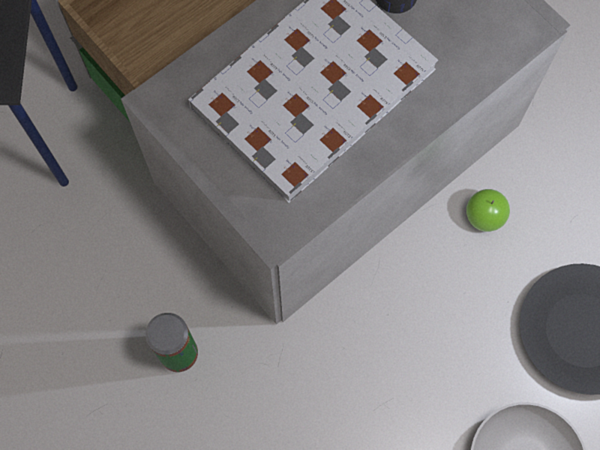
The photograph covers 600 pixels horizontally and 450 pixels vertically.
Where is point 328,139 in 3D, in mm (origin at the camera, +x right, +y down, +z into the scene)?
(32, -97, 1093)

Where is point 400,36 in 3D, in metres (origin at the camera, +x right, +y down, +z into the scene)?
(0.119, -0.224, 1.136)

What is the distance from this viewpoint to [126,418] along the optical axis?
1286mm

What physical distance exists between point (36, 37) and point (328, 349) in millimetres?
657

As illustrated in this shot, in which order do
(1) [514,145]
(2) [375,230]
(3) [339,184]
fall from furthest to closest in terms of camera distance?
1. (1) [514,145]
2. (2) [375,230]
3. (3) [339,184]

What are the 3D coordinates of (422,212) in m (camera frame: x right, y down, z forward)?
(0.177, -0.018, 1.380)

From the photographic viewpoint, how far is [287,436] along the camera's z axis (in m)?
1.278

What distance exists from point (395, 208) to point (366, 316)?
0.167 meters

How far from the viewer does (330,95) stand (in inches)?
43.73

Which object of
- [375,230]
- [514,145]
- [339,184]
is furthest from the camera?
[514,145]

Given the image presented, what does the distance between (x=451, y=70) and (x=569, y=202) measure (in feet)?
1.151

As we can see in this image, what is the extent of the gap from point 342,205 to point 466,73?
225 mm

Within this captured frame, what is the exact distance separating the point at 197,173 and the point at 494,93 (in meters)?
0.367

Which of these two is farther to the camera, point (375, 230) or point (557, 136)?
point (557, 136)

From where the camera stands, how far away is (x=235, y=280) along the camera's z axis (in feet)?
4.421

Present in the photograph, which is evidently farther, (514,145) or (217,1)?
(514,145)

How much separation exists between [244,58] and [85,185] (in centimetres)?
39.0

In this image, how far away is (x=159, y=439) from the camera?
4.190 feet

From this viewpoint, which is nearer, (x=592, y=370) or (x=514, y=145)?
(x=592, y=370)

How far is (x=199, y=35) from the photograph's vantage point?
51.35 inches

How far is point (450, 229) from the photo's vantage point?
1372 millimetres

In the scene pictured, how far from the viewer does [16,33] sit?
113.3 cm

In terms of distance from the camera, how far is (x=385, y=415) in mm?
1287
